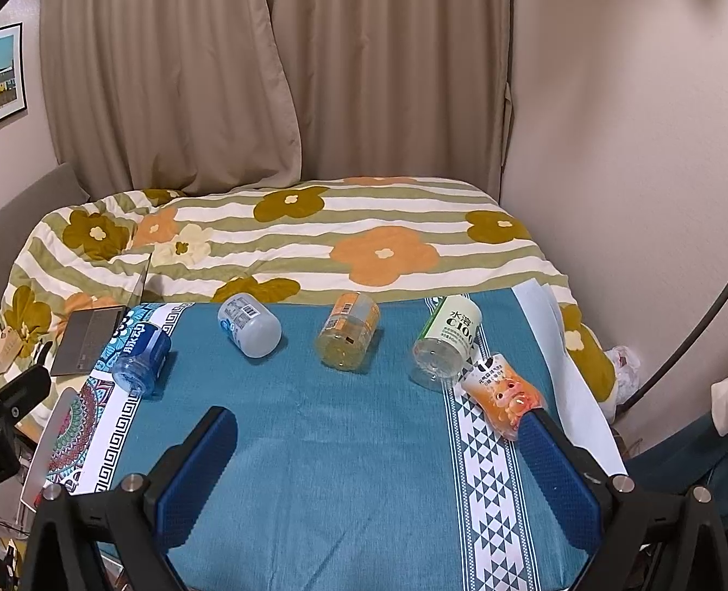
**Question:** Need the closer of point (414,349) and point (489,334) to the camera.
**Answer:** Point (414,349)

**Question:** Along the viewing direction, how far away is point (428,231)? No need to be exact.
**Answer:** About 99 centimetres

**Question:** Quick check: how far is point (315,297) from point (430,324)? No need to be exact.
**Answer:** About 45 centimetres

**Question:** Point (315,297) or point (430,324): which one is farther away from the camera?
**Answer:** Point (315,297)

